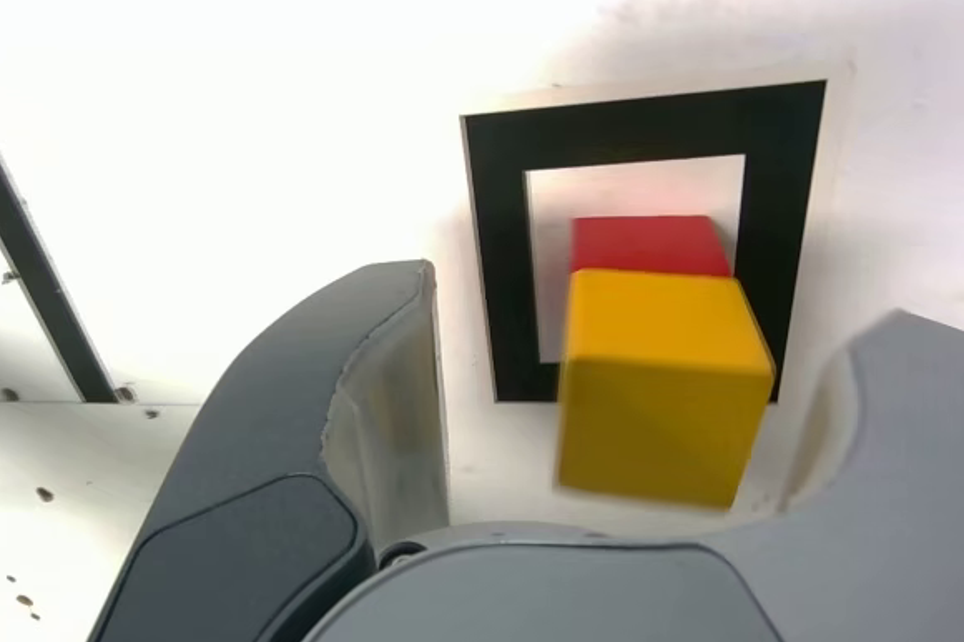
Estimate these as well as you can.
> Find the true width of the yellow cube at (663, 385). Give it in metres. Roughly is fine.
Best guess: 0.04 m.
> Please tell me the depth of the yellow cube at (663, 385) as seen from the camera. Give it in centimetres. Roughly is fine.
13 cm, roughly.
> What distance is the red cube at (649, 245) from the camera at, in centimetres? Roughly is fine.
Looks like 18 cm.
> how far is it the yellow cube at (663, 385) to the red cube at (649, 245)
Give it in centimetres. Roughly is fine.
approx 6 cm
